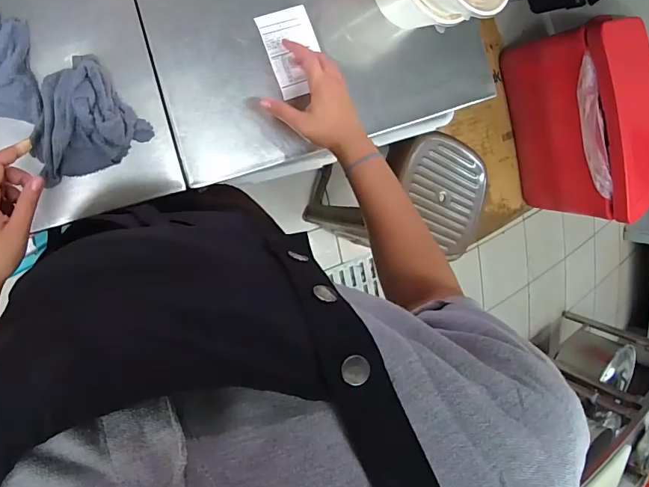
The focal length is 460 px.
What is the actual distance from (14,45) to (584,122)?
163.3 cm

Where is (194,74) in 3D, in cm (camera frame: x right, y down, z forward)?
(-16.0, -21.4, 53.7)

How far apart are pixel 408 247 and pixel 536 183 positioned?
1568 mm

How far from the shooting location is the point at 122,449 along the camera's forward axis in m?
0.17

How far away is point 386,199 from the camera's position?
0.48 m

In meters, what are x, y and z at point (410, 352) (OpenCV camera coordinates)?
(0.047, 0.057, 0.233)

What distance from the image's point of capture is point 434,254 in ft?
1.54

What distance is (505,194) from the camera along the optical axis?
187.0 cm

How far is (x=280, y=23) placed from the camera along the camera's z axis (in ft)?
1.87

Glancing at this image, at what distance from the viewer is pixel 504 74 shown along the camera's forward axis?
5.825 ft

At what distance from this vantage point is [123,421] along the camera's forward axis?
0.596 ft

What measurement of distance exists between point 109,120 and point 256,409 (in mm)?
397

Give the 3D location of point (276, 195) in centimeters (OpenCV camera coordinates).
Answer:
(-15.4, -15.3, 147.2)

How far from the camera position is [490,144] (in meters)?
1.78

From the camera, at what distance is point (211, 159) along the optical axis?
56.5 centimetres
